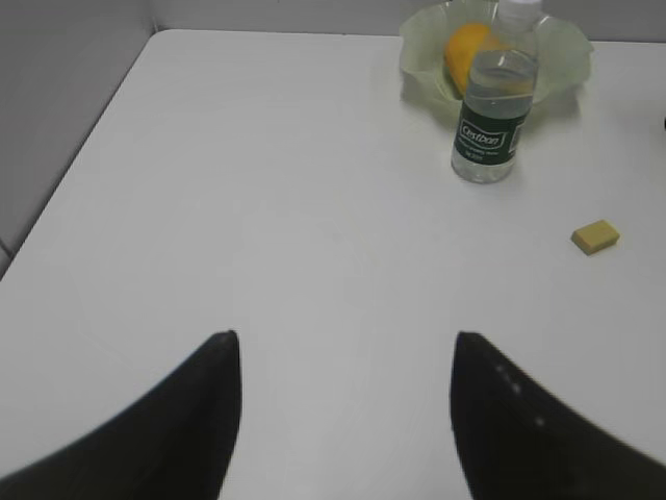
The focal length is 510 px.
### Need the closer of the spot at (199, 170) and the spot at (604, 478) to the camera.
The spot at (604, 478).

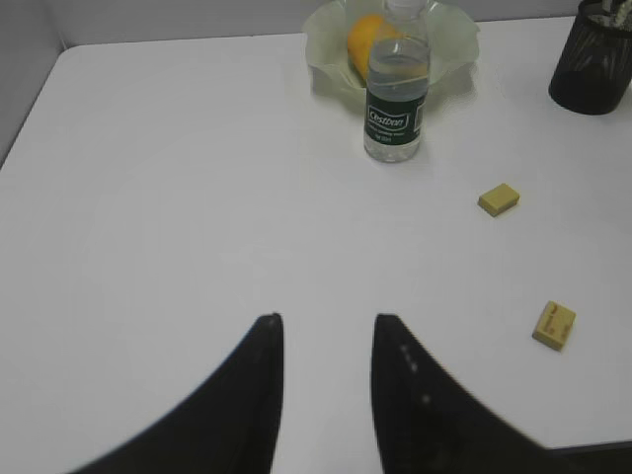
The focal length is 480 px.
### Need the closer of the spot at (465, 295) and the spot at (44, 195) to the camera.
The spot at (465, 295).

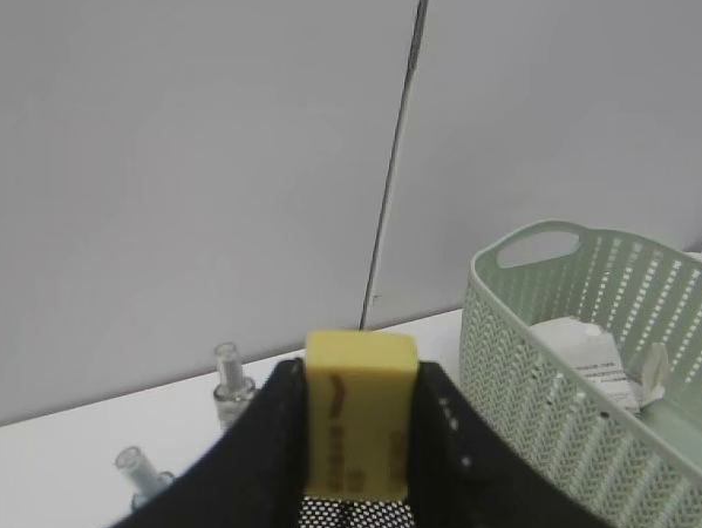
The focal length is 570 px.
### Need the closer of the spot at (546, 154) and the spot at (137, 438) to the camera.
The spot at (137, 438).

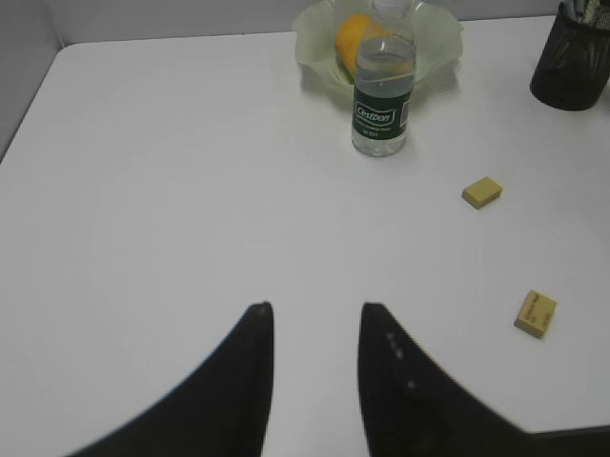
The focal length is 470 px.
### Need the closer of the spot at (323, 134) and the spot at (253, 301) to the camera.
The spot at (253, 301).

